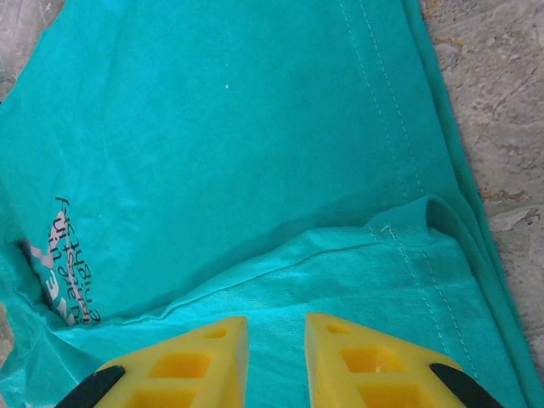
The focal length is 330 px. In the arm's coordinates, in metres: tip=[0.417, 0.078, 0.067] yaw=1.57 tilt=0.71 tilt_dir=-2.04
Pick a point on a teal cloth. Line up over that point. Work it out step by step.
Teal cloth: pixel (238, 128)
Spot straight below the gripper: (345, 281)
Offset right in the picture ~ -0.054 m
Offset up in the picture ~ 0.062 m
Picture right, in the arm's axes = (cos(yaw), sin(yaw)) = (cos(1.57), sin(1.57)) = (0.001, 1.000)
Picture up, in the arm's axes = (-sin(yaw), cos(yaw)) = (-1.000, 0.001)
Move = offset right * picture right + offset up * picture up = -0.054 * (0.001, 1.000) + 0.062 * (-1.000, 0.001) = (-0.062, -0.054) m
New position = tip + move = (0.417, 0.078) + (-0.062, -0.054) = (0.355, 0.024) m
Distance to move = sqrt((-0.062)**2 + (-0.054)**2) = 0.082 m
Lined up to begin with (within 0.02 m)? 0.082 >= 0.02, so no
